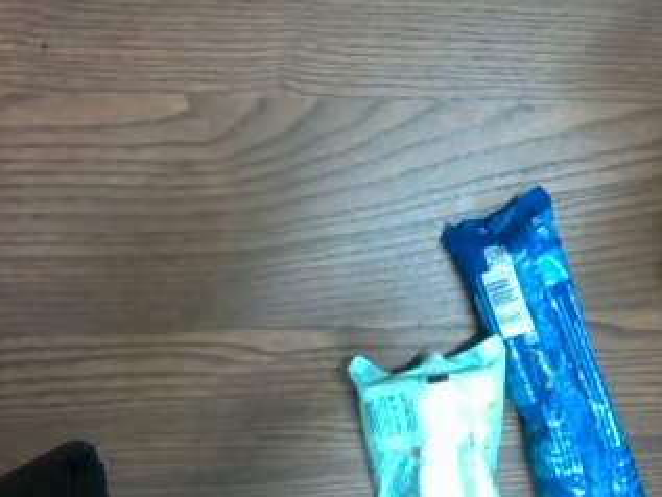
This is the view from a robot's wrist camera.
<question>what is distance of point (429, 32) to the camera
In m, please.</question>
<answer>That's 0.373 m.</answer>
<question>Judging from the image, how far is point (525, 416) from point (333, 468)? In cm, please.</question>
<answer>Somewhere around 10.5 cm.</answer>
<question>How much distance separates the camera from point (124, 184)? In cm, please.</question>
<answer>Depth: 36.9 cm.</answer>
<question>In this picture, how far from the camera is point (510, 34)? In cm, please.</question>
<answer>Its depth is about 37.4 cm.</answer>
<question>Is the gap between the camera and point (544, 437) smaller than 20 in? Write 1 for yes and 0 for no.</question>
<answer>1</answer>
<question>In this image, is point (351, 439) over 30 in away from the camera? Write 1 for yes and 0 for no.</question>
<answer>0</answer>
